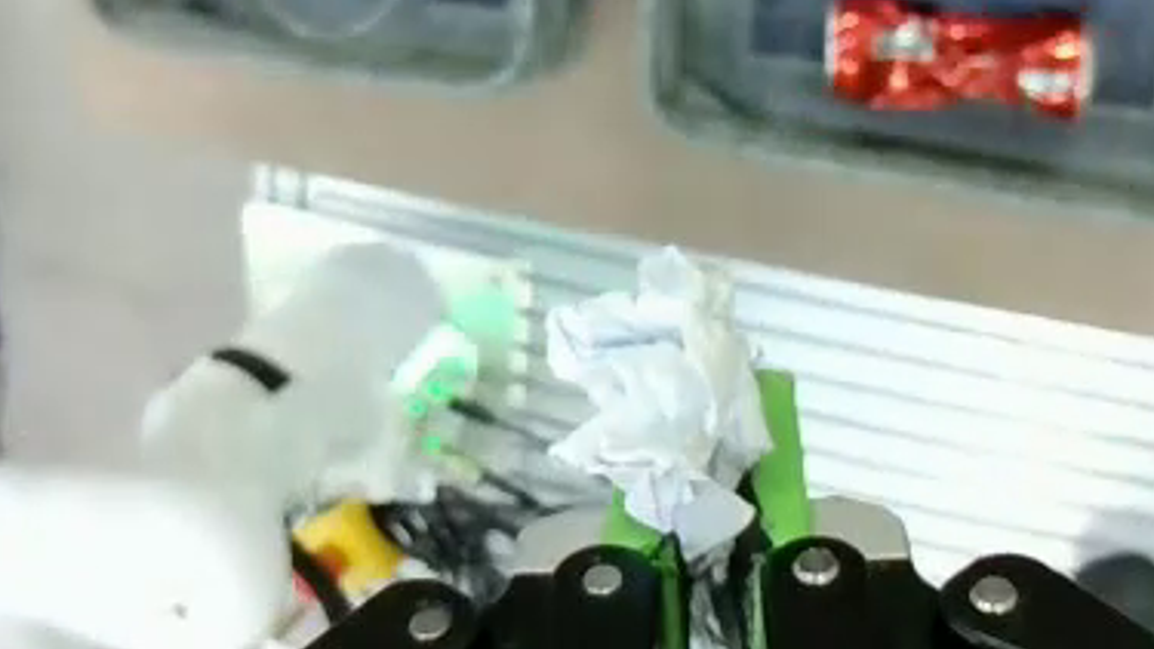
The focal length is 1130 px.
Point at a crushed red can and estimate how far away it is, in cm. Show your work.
Pixel: (903, 56)
Opposite edges: (828, 49), (1092, 63)
Span in the image = sqrt((1092 - 828)^2 + (63 - 49)^2) = 264 px
Real span: about 12.2 cm
Distance = focal length * real span / span in the image = 1130 * 12.2 / 264 = 52.2 cm
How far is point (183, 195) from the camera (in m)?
1.893
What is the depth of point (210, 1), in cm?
64.6
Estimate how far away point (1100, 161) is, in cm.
53.7
